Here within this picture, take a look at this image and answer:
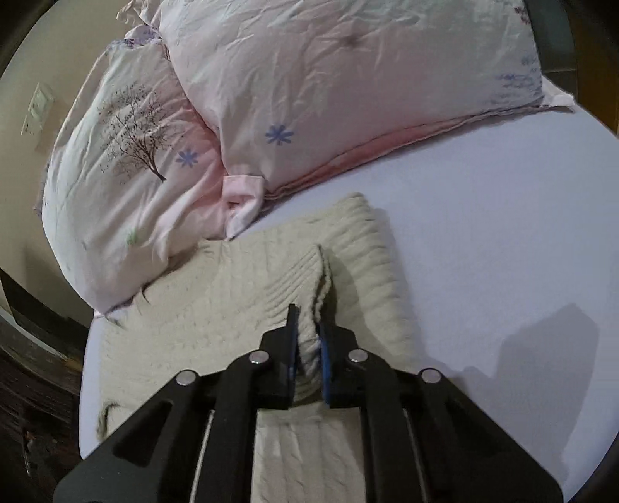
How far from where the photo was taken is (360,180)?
0.23 m

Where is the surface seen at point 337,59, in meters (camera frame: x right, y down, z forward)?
(0.024, -0.160, 0.145)

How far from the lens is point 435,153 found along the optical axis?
0.20m

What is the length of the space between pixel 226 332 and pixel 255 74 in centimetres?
23.0

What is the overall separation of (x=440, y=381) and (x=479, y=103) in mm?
268

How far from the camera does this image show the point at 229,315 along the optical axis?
205 mm

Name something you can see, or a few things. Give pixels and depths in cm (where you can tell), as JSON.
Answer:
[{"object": "sweater", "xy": [240, 294], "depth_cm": 21.4}, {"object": "wall switch plate", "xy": [37, 112]}]

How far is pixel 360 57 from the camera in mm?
142

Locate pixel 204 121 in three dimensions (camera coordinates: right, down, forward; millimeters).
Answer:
(-133, -171, 249)

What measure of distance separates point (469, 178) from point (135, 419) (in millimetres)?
256

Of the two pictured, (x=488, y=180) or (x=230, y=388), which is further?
(x=488, y=180)

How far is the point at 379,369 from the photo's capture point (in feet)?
0.23

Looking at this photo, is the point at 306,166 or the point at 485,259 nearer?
the point at 485,259

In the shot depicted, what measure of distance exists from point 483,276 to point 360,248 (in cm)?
9.0

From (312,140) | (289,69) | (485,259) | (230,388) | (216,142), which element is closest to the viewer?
(230,388)

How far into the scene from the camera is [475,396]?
0.296ft

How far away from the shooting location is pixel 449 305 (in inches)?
5.04

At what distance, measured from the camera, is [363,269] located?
16.0 centimetres
